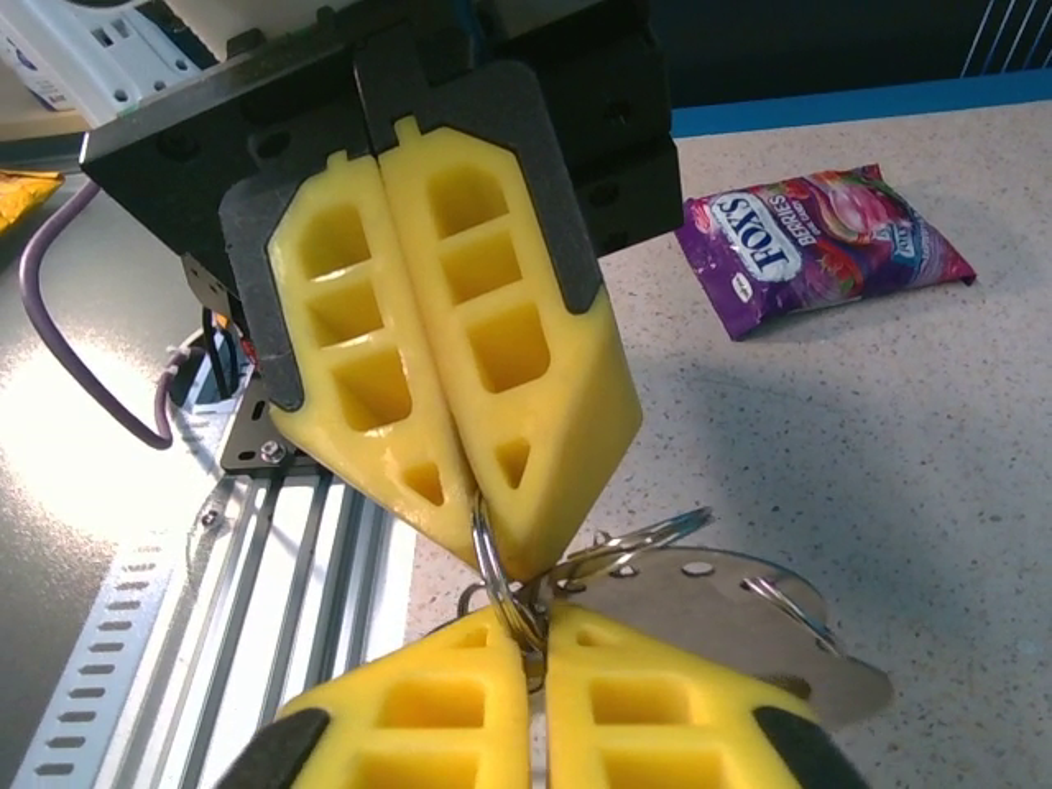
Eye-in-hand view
Operator: 400 millimeters: is the purple candy packet wider than that? (yes/no)
Robot: no
